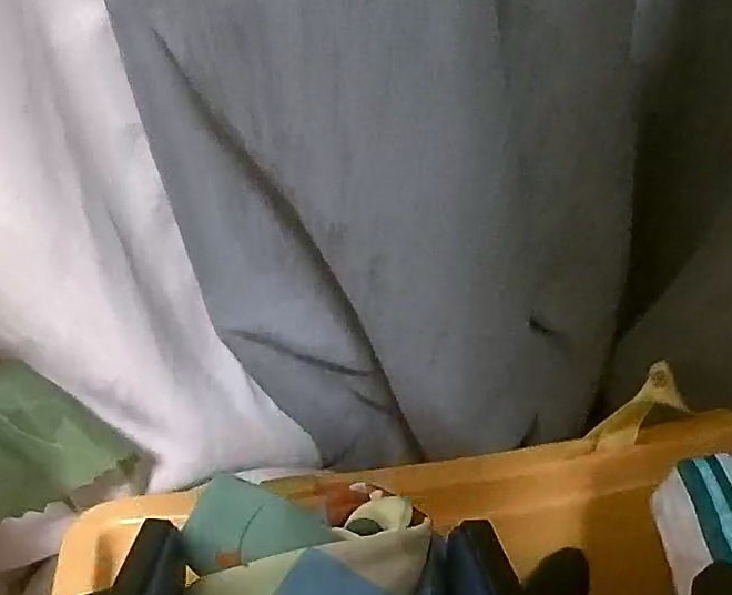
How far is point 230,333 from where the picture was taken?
336 mm

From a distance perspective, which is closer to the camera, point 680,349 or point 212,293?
point 680,349

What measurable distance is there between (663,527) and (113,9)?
27.7cm

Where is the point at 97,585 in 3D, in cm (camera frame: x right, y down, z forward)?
(-8.1, 8.6, 18.1)

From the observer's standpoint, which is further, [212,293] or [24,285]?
[212,293]

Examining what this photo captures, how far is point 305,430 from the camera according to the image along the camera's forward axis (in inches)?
14.17

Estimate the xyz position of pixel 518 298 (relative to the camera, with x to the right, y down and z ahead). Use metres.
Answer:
(0.062, 0.000, 0.274)

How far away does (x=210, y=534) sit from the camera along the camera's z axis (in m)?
0.110

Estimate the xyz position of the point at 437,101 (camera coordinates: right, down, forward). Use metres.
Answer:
(0.023, -0.063, 0.212)

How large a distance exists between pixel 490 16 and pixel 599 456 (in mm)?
162

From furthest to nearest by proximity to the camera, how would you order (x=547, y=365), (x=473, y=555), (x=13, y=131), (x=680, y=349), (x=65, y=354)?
(x=547, y=365) > (x=680, y=349) > (x=65, y=354) > (x=13, y=131) > (x=473, y=555)

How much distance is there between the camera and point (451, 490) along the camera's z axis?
0.759 ft

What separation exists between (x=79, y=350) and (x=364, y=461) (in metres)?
0.166

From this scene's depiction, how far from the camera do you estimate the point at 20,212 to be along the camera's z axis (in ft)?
0.712

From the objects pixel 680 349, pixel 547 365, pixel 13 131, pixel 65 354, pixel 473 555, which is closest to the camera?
pixel 473 555

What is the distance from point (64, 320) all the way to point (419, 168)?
0.465ft

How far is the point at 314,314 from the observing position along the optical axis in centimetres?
31.8

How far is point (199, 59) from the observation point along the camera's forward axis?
24.2cm

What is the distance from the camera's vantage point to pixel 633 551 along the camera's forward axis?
0.833 ft

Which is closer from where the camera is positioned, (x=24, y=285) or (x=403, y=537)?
(x=403, y=537)

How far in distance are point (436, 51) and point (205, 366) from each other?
18.2 centimetres

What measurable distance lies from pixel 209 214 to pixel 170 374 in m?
0.076

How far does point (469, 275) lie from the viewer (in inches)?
9.96
